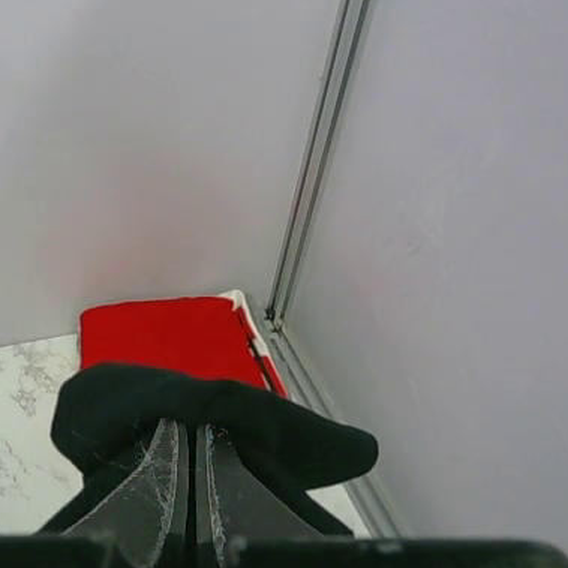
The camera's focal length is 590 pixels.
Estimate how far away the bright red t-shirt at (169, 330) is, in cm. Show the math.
True size ≈ 25.7 cm
Endpoints: (80, 319), (263, 343)
Size in the image = √((263 - 80)² + (343 - 319)²) = 185 px
Depth = focal length × true size / size in the image = 590 × 25.7 / 185 = 82.0 cm
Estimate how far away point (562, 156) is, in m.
0.466
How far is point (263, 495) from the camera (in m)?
0.092
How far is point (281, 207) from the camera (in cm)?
84.8
